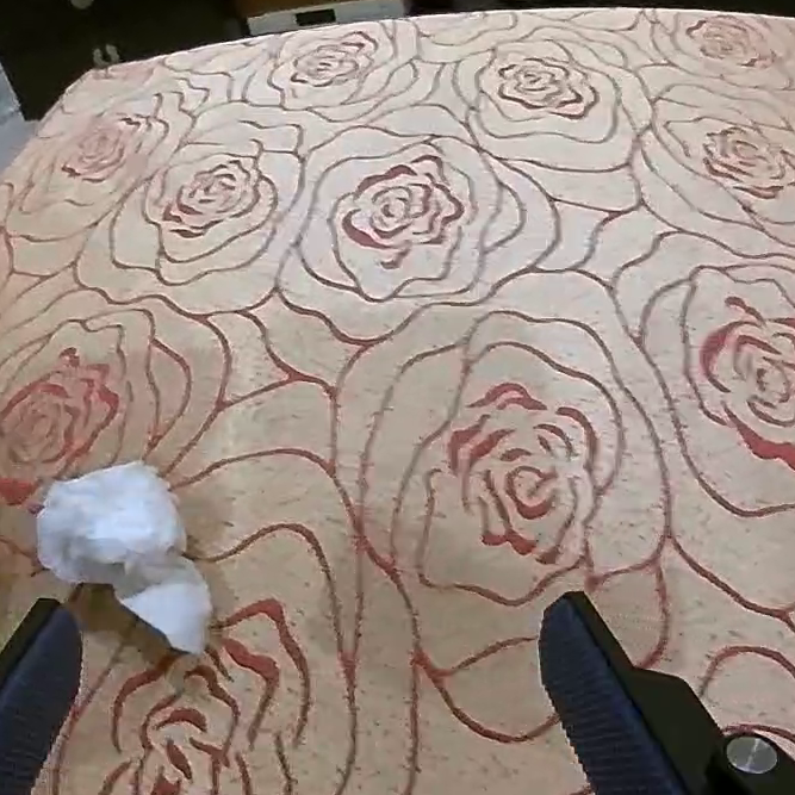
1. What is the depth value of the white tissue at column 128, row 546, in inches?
7.6 inches.
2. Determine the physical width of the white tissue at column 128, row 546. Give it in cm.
3.3 centimetres.
